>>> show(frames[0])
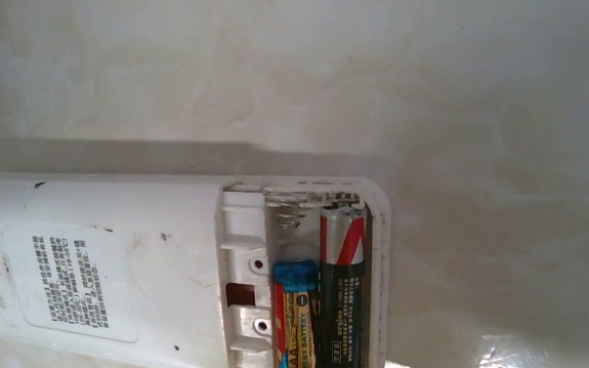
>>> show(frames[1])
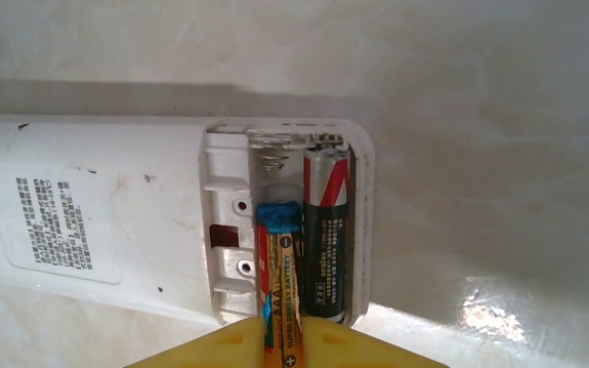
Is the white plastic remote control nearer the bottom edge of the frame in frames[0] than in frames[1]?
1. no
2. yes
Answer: 2.
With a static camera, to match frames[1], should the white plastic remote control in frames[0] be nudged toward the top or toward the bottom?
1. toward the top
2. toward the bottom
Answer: 1.
